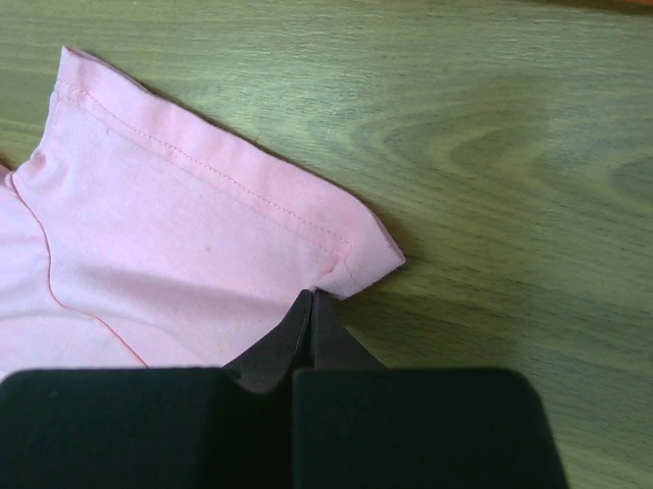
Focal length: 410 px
Query: I'd like the distance from the camera to pixel (421, 201). No need to be exact.
Result: 13 cm
Query: I'd like the distance from the camera to pixel (507, 96). No need to be exact.
Result: 12 cm
Query: Which one is deeper in the image, pixel (28, 288) or pixel (274, 330)?
Result: pixel (28, 288)
